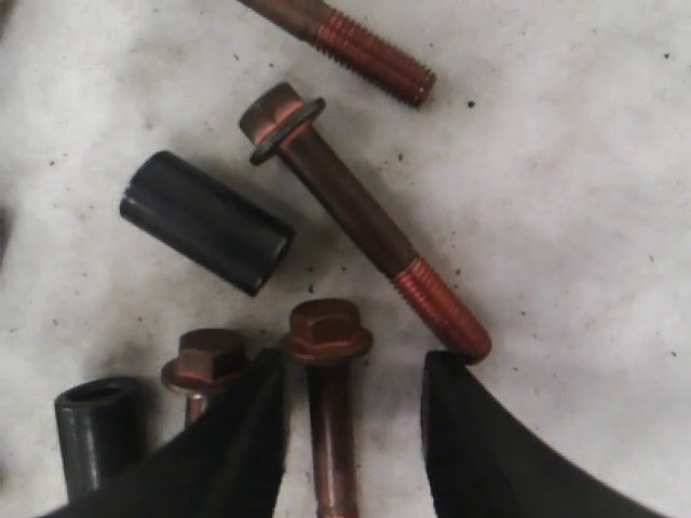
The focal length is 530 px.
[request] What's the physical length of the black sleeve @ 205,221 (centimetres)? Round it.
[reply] 4 centimetres
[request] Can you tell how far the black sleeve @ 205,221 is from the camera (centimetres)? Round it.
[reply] 11 centimetres
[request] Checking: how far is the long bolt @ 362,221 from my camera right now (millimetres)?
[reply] 115 millimetres
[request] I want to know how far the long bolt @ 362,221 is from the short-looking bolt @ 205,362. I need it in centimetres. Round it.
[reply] 4 centimetres
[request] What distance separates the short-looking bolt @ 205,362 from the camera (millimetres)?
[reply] 113 millimetres
